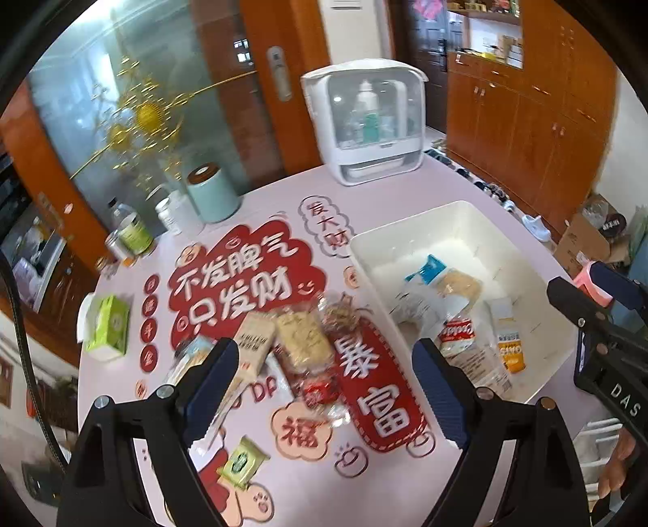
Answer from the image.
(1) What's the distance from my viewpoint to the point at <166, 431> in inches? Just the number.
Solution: 2.0
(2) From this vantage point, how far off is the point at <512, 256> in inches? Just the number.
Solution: 12.2
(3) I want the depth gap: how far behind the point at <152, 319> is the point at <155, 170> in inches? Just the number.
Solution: 3.5
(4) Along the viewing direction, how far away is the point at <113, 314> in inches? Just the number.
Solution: 15.9
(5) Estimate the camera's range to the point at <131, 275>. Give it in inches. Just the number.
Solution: 21.9
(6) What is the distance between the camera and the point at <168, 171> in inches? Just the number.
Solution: 21.6
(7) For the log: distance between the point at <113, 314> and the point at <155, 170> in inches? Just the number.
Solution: 15.8
